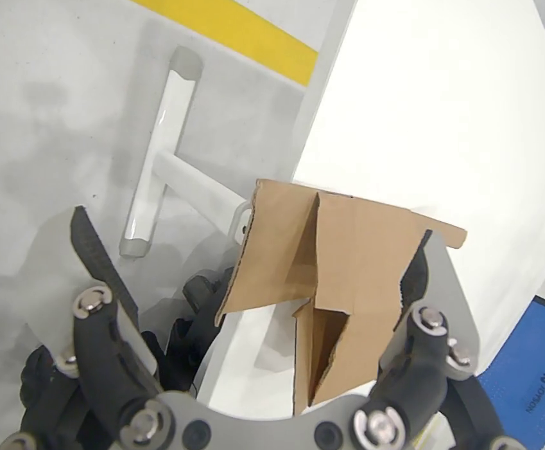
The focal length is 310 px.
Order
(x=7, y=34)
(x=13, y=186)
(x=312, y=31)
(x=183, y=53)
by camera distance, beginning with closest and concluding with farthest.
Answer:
1. (x=7, y=34)
2. (x=13, y=186)
3. (x=183, y=53)
4. (x=312, y=31)

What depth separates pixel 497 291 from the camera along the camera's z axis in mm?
564

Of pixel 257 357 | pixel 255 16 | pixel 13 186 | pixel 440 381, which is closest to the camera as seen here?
pixel 440 381

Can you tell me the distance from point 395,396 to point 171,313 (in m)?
0.925

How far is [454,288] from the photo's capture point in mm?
101

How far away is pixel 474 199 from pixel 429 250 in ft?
0.829

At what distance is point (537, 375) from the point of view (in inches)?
101.46

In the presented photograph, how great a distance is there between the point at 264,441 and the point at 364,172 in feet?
0.554

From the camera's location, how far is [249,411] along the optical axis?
23.7cm

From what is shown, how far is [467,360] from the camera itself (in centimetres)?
8.0

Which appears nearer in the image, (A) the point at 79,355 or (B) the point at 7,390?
(A) the point at 79,355

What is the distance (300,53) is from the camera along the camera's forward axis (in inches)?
32.87

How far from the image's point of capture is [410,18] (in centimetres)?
16.8

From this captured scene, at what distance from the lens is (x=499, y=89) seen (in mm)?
254

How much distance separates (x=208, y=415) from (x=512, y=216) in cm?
52.2

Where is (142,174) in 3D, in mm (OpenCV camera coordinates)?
(-307, -119, 716)

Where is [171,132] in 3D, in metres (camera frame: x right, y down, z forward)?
(-0.236, -0.217, 0.709)

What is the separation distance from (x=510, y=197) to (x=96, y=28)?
0.760 meters

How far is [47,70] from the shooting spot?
55.2 cm

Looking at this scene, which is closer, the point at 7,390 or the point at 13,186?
the point at 13,186

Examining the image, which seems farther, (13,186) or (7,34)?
(13,186)

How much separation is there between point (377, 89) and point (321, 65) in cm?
3.7

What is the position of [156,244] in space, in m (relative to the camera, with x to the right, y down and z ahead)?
(-0.305, 0.051, 0.800)
